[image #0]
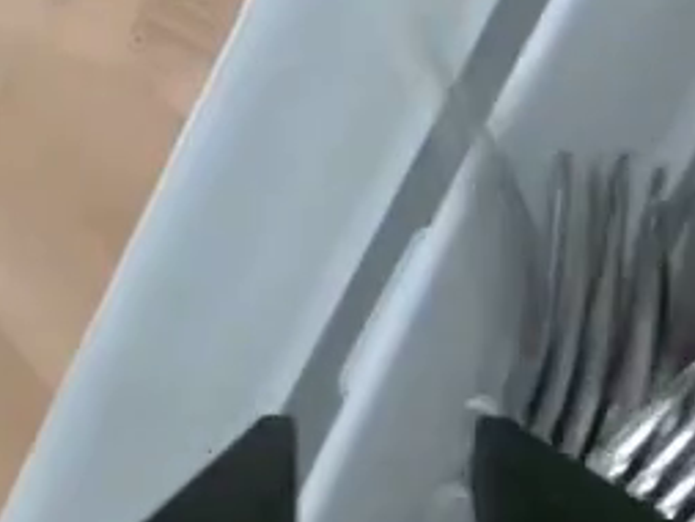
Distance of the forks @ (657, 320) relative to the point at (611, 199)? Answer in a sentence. The segment joining the point at (611, 199) and the forks @ (657, 320) has a length of 2.3 centimetres.
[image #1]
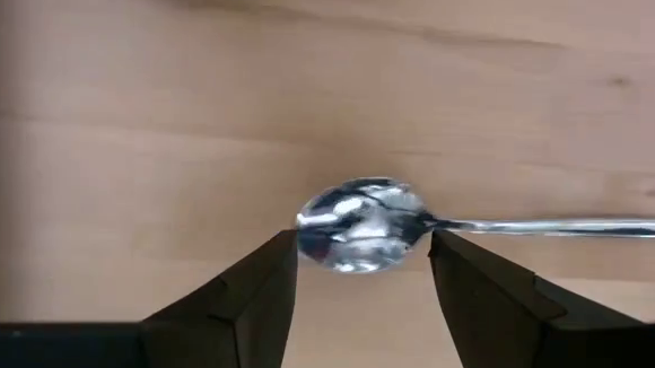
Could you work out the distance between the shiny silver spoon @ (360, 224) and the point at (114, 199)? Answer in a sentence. The direct distance between the shiny silver spoon @ (360, 224) and the point at (114, 199) works out to 8.8 centimetres.
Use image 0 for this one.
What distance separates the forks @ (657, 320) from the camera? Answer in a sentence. The distance between the lens and the forks @ (657, 320) is 15.0 centimetres.
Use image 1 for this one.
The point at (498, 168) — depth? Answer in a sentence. The distance from the camera to the point at (498, 168) is 14.1 centimetres.
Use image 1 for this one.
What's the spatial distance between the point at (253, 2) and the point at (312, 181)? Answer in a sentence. The distance separating the point at (253, 2) and the point at (312, 181) is roughly 6.5 centimetres.
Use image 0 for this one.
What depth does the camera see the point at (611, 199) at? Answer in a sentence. The distance from the camera to the point at (611, 199) is 15.8 centimetres.
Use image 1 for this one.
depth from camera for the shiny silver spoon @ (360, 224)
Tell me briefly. The depth of the shiny silver spoon @ (360, 224) is 12.1 centimetres.
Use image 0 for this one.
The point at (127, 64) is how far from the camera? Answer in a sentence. The camera sees the point at (127, 64) at a depth of 28.9 centimetres.
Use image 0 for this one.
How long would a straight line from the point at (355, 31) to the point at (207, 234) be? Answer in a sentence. The distance of the point at (355, 31) from the point at (207, 234) is about 5.3 centimetres.
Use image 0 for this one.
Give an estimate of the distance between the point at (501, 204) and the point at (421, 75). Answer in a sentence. A string stretched from the point at (501, 204) to the point at (421, 75) would measure 5.9 centimetres.
